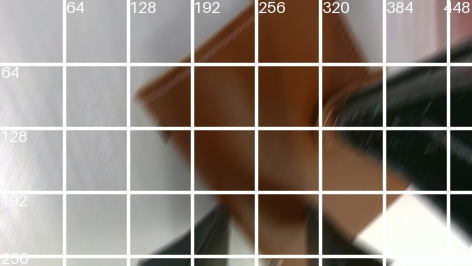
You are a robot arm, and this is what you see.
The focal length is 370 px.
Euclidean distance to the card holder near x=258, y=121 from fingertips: 39 mm.
